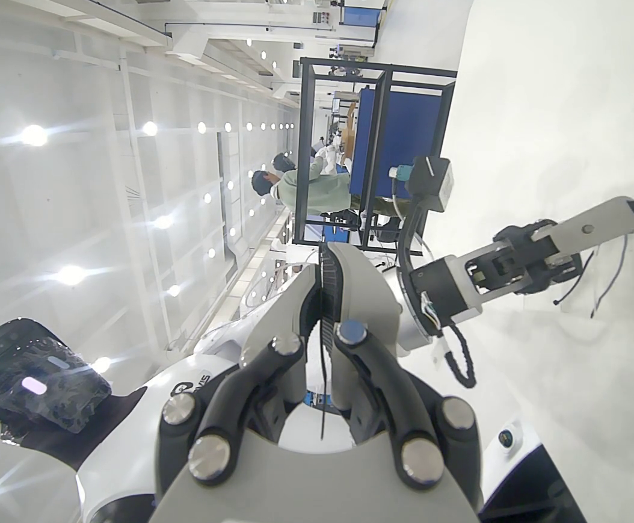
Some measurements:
Tell me how far it is between the spot at pixel (139,498) and the spot at pixel (14,226). In feet, please. Answer: 11.9 feet
Tell me how far it is between the spot at pixel (113,487) and the spot at pixel (27,516). In feet, please. Answer: 14.3 feet
Tell me how far it is between the spot at pixel (114,226) and the spot at pixel (314,38). In feet, please. Answer: 14.9 feet
Can you tell how far the spot at pixel (113,487) is from the camera? In feet, please. Answer: 1.2 feet
please estimate depth for the spot at pixel (81,71)
In feet, please. Answer: 10.1 feet
